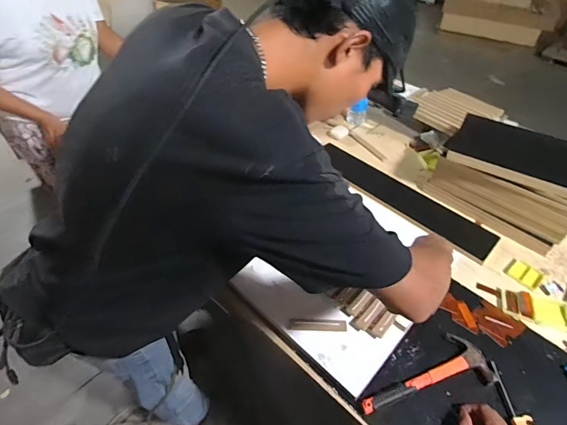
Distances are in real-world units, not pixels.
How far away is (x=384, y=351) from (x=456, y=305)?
21.2 centimetres

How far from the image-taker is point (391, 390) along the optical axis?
2.158 ft

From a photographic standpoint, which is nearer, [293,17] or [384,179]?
[293,17]

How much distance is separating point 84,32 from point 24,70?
0.688 feet

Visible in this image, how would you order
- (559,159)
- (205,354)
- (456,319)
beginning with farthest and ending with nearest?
1. (205,354)
2. (559,159)
3. (456,319)

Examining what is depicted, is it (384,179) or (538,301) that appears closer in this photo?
(538,301)

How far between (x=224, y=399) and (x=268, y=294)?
2.602 ft

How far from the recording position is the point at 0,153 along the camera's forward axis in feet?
7.404

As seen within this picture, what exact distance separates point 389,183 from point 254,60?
750 millimetres

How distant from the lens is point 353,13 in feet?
1.504

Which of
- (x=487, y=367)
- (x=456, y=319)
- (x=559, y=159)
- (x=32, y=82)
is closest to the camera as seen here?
(x=487, y=367)

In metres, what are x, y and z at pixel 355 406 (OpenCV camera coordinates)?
(0.125, 0.327, 0.644)

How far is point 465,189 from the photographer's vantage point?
963 millimetres

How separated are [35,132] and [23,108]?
0.086 m

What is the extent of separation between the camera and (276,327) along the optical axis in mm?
729

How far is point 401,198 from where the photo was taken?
3.491ft

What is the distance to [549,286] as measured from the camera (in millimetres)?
823

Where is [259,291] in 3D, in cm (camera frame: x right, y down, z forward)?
(-4.8, 16.0, 76.9)

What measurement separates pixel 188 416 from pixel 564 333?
100.2cm

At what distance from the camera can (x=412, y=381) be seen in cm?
66.7

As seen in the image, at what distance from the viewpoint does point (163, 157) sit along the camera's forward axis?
406mm

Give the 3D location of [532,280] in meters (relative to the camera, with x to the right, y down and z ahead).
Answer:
(0.574, 0.154, 0.833)

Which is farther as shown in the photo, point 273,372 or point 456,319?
point 273,372
